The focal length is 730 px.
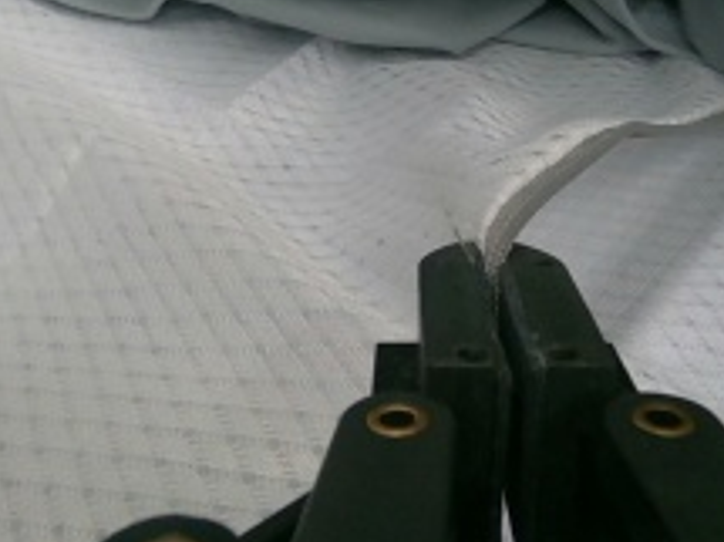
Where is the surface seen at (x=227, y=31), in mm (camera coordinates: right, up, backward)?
(-40, 71, -220)

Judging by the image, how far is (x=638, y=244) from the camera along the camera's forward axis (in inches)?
6.78

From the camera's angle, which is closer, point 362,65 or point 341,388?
point 341,388

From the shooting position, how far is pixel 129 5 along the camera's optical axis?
223 millimetres

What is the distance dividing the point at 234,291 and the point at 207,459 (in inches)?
1.57

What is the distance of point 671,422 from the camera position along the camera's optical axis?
0.223 ft

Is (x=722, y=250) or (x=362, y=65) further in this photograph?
(x=362, y=65)

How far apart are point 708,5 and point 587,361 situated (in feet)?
0.492

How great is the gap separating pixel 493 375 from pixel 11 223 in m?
0.146

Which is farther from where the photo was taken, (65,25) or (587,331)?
(65,25)

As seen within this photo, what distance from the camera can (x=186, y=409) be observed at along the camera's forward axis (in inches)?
6.03

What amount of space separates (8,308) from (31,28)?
0.101 meters

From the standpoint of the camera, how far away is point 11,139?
199 millimetres

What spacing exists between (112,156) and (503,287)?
133 mm

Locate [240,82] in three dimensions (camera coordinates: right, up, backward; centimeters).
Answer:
(-3.4, 5.3, -20.8)

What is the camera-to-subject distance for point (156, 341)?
0.162 metres

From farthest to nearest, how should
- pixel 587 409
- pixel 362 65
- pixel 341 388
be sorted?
pixel 362 65
pixel 341 388
pixel 587 409

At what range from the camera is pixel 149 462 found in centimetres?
14.6

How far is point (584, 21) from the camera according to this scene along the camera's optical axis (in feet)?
0.682

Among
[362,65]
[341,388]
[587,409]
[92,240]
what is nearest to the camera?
[587,409]

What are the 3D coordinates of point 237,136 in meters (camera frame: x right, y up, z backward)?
(-0.033, 0.036, -0.197)

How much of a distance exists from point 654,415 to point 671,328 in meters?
0.097

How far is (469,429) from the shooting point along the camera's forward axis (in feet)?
0.254
